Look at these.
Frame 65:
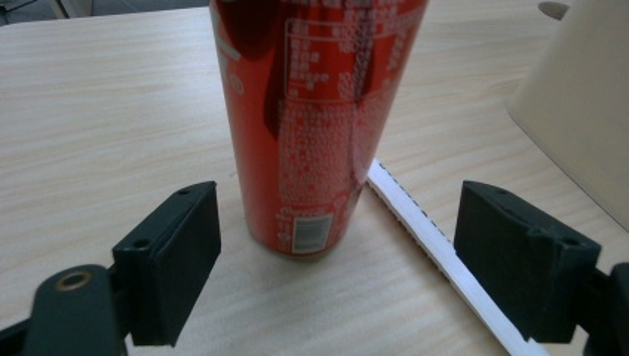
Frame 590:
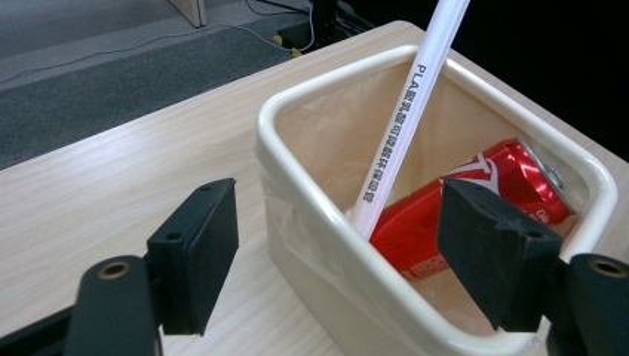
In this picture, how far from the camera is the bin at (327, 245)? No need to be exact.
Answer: roughly 6 inches
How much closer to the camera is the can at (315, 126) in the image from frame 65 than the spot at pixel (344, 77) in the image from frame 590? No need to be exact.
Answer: 4 inches
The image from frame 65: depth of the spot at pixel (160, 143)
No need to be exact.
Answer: roughly 8 inches
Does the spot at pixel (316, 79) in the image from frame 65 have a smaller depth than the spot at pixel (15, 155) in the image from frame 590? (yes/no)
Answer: yes
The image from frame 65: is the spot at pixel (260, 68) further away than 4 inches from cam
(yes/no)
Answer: no
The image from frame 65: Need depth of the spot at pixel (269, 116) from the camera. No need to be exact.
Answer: roughly 4 inches
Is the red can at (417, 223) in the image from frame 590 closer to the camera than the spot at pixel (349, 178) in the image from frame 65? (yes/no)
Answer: no
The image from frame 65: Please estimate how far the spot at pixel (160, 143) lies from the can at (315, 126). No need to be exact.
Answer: roughly 6 inches
